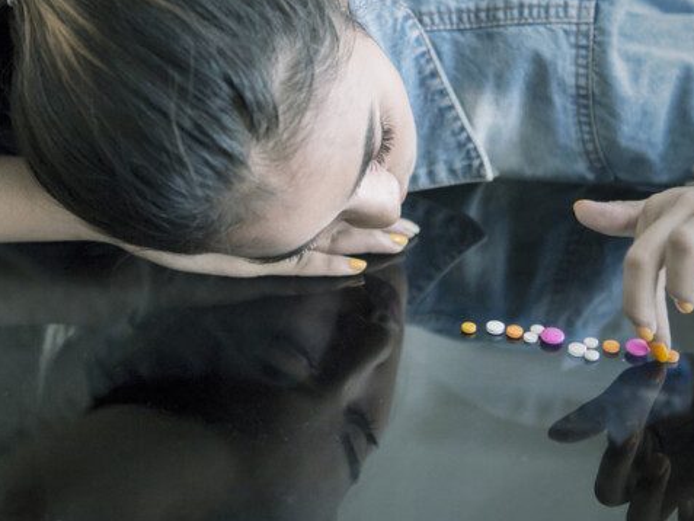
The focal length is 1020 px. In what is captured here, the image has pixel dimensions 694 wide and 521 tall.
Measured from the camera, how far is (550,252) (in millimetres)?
752

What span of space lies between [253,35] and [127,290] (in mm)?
240

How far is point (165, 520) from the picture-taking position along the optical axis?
54cm

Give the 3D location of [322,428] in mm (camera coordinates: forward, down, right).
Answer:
(598, 98, -14)

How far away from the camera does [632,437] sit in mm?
591

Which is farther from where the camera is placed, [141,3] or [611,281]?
[611,281]

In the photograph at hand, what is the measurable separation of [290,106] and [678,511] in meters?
0.30

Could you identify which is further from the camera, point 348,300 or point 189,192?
point 348,300

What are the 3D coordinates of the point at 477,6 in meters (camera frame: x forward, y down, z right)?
(0.84, -0.21, 0.11)

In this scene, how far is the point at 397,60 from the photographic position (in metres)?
0.83

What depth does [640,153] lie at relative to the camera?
817 mm

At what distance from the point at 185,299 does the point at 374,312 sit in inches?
5.2

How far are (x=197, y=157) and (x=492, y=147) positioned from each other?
1.24ft

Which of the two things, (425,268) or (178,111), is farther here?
(425,268)

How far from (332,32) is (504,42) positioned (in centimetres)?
27

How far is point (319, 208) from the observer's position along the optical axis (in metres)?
0.60

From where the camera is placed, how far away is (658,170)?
32.5 inches

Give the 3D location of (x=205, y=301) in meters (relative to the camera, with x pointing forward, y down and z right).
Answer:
(0.70, 0.03, -0.10)

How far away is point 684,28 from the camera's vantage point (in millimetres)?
829

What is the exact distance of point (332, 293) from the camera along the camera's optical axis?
2.30ft

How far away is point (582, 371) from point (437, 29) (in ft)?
1.13
